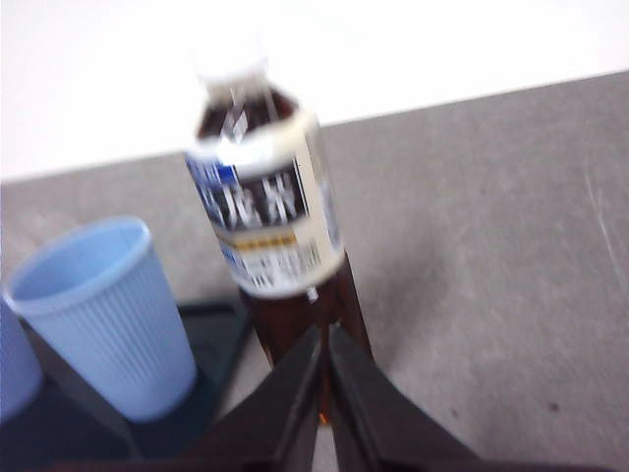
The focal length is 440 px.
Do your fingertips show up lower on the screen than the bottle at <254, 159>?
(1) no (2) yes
2
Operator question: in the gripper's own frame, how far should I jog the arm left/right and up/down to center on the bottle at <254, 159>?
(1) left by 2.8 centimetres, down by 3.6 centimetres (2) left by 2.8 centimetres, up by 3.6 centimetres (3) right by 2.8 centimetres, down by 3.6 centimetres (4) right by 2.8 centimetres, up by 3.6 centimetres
2
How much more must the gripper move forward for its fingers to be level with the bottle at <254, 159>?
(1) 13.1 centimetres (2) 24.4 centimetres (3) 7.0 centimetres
3
